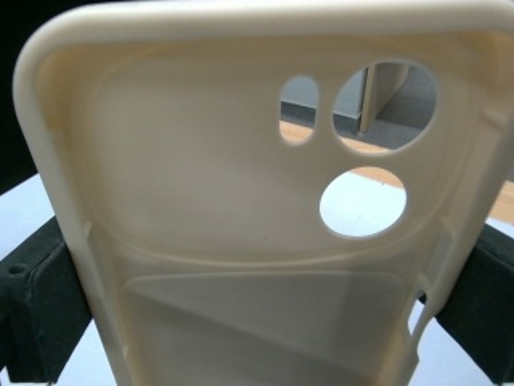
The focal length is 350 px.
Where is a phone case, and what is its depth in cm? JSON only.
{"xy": [272, 209], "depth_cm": 7.2}
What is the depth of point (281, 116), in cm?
175.8
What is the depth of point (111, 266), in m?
0.079
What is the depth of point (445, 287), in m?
0.076
